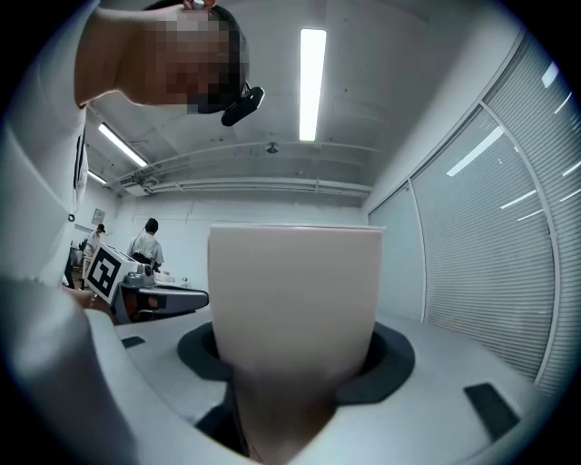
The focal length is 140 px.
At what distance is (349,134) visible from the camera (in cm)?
220.3

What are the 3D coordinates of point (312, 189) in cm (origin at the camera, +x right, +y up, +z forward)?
(37.9, 80.3, 242.6)

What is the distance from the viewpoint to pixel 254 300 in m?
0.078

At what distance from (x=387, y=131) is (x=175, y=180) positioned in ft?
15.945

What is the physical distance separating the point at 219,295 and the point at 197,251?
3.230 m

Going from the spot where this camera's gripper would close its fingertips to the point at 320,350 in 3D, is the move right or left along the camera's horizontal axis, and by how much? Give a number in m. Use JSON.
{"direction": "right", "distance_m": 0.027}

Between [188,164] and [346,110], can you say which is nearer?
[346,110]

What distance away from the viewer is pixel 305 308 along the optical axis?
79 millimetres

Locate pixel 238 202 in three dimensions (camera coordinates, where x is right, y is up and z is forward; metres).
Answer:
(-1.199, 0.672, 2.894)

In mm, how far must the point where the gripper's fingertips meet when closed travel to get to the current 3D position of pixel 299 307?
30

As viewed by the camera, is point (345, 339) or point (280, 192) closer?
point (345, 339)

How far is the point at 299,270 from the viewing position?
0.079m

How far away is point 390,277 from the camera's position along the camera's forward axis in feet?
5.107

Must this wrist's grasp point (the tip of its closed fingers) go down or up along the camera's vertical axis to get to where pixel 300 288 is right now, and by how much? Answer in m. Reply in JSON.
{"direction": "up", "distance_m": 0.020}

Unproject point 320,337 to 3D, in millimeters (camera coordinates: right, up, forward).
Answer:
(19, -72, 80)

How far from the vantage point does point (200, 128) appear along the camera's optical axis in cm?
219.3

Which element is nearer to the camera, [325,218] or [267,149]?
[267,149]

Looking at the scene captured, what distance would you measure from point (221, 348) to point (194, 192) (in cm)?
403.3

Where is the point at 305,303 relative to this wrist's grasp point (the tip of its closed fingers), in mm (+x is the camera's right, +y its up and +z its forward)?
(15, 9, -27)

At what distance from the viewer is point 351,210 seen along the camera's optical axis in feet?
9.092

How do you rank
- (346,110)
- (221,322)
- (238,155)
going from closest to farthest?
1. (221,322)
2. (346,110)
3. (238,155)

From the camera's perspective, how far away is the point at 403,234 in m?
1.407

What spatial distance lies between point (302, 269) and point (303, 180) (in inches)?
93.61

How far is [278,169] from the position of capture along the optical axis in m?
2.832

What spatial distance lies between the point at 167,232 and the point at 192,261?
118.5cm

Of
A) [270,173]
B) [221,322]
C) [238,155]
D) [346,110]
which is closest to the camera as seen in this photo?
[221,322]

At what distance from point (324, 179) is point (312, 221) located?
937 mm
